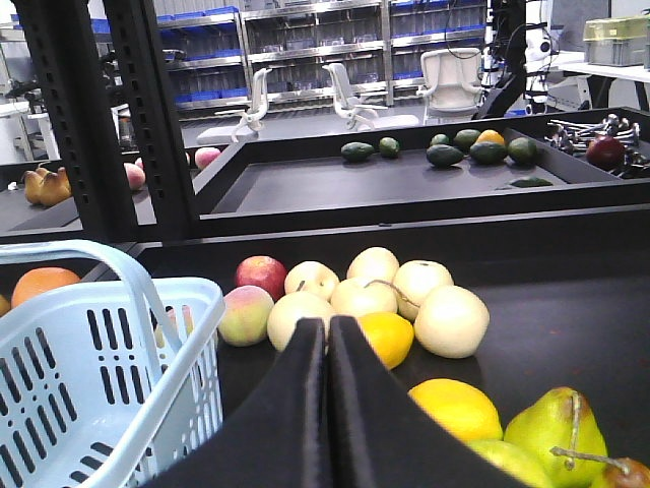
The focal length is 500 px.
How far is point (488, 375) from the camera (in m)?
0.545
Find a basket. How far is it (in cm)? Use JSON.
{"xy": [109, 399], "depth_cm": 53.2}
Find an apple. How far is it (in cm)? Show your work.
Location: (418, 277)
Edge pixels: (397, 302), (439, 263)
Size in pixels = √((439 - 397)² + (302 - 263)²) = 57 px
Physical size ≈ 7.7 cm
Depth = focal length · physical size / size in pixels = 500 · 7.7 / 57 = 67.5 cm
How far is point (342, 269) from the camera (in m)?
0.820
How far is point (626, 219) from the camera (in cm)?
76.6
